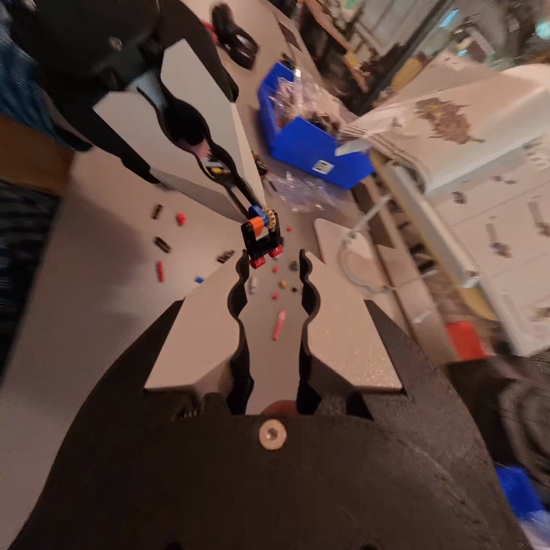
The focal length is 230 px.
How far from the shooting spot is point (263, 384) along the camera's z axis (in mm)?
270

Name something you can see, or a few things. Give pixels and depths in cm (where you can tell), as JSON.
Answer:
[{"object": "small lego assembly", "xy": [261, 235]}, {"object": "white table", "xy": [104, 282], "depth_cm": 23.2}]

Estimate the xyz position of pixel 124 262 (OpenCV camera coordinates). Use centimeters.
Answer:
(-16.4, -1.4, 25.2)

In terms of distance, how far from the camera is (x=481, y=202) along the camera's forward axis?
322 millimetres

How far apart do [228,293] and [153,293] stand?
193 mm

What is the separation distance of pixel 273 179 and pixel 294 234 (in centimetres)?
14.0

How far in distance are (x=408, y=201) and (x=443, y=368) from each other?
383 mm

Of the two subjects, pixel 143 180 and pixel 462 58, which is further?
pixel 462 58

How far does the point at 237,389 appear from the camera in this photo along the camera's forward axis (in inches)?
9.90

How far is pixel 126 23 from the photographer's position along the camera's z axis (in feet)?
0.397

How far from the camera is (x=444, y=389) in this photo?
2.45 inches

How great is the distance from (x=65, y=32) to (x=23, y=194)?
0.704ft

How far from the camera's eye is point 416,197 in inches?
12.96

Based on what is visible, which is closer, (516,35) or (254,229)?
(254,229)

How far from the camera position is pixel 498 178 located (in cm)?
32.6

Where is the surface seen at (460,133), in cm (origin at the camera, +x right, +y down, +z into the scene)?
(25.6, -19.6, 31.9)

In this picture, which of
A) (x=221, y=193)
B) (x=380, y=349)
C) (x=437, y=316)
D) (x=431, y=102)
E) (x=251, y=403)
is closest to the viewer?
(x=380, y=349)

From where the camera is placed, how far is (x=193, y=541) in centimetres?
3.7
